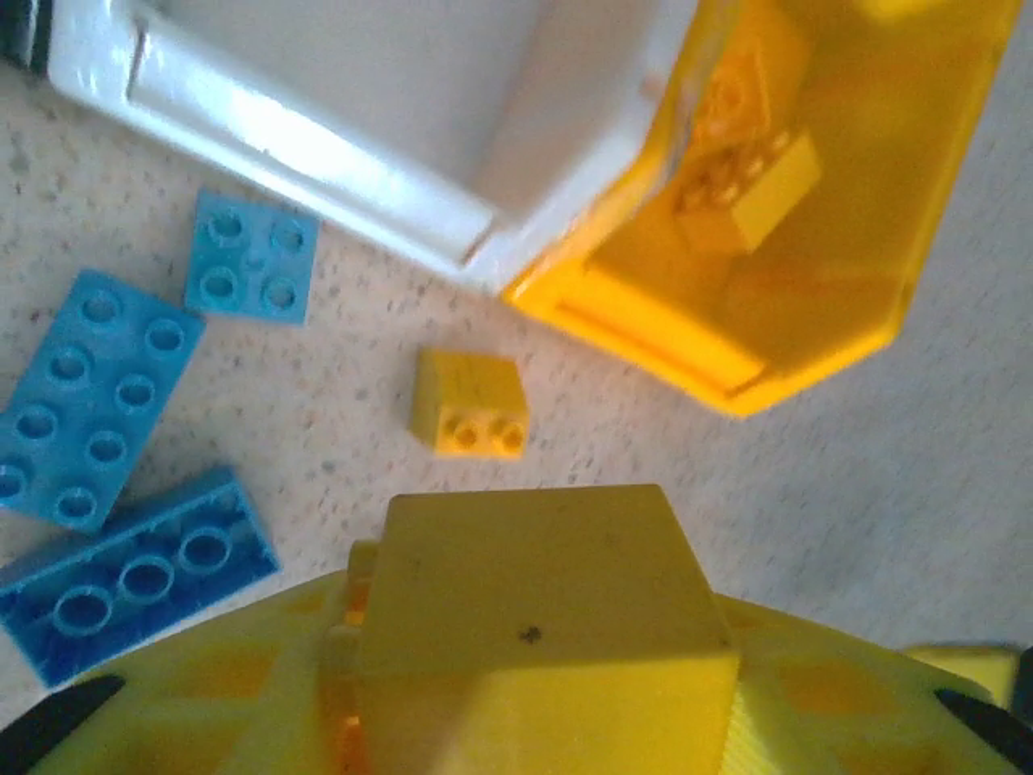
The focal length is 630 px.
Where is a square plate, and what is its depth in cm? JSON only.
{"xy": [250, 259], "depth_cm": 17.1}
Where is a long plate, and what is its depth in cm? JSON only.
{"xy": [89, 396], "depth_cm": 15.9}
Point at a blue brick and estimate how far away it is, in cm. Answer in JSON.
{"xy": [129, 582], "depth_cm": 17.0}
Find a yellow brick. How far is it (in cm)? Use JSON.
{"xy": [541, 590], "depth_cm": 7.3}
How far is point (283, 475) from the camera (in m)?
0.204
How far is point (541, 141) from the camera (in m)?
0.178
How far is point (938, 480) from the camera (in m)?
0.377
